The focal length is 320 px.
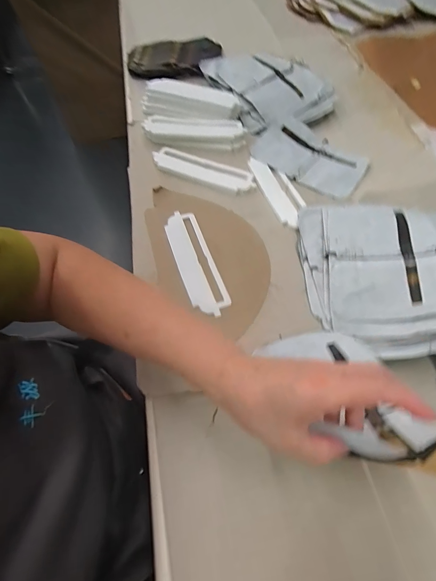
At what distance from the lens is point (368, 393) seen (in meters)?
0.228

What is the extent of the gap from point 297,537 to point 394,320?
24.6 centimetres

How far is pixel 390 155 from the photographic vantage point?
1.894 ft

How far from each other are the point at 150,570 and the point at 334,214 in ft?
1.754

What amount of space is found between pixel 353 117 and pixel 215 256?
40.2cm

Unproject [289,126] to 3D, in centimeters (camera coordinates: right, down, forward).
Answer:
(13.2, -30.4, 60.0)

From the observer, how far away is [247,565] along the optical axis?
0.976 ft

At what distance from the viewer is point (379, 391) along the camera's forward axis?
226 mm

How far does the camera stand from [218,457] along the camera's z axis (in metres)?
0.351

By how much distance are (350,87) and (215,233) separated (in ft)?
1.445

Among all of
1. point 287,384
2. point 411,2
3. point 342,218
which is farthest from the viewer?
point 411,2

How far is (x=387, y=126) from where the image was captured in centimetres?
61.9

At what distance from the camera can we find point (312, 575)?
287 mm

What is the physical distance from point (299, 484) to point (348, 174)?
0.480 metres

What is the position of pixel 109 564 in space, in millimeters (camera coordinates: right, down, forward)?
(-124, 315, 372)

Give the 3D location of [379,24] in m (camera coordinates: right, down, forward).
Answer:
(0.400, -0.661, 0.805)

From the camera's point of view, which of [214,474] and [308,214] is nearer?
[214,474]

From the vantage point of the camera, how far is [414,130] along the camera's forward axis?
0.617 metres

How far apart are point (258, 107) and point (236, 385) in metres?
0.550

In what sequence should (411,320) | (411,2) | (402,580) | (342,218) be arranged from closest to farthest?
(402,580)
(411,320)
(342,218)
(411,2)

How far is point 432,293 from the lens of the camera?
373 mm

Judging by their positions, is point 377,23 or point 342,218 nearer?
point 342,218

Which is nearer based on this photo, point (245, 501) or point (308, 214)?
point (245, 501)
